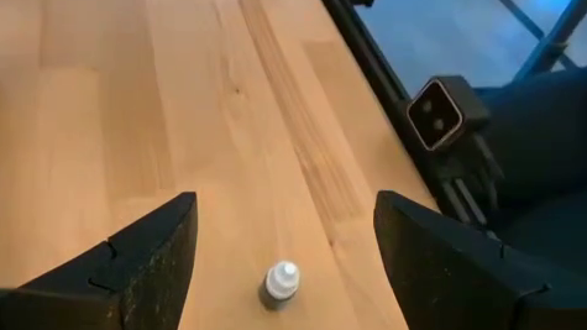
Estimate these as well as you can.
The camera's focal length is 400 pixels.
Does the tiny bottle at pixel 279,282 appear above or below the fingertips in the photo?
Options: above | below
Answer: below
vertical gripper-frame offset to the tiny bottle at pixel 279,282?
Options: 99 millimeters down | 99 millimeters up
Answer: 99 millimeters down
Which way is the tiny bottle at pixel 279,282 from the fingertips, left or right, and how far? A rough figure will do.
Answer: 13 millimeters to the right.
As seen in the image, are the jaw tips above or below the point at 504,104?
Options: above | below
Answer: below
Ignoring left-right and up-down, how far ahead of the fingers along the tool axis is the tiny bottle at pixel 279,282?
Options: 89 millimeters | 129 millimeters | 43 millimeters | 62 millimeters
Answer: 89 millimeters
